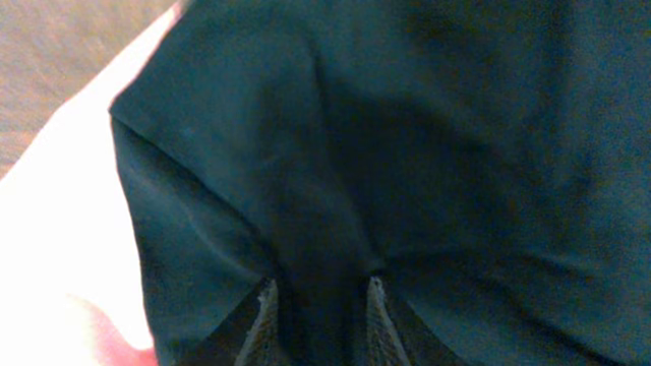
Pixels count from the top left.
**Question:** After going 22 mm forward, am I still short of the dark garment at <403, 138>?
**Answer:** yes

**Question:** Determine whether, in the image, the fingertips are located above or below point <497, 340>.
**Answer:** In the image, the fingertips are above point <497, 340>.

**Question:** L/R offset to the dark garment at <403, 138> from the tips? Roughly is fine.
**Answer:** 31 mm to the right, approximately.

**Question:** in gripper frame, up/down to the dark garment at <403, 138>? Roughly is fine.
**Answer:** Looks like 34 mm up.

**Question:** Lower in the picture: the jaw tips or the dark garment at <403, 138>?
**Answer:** In the picture, the jaw tips appear lower than the dark garment at <403, 138>.

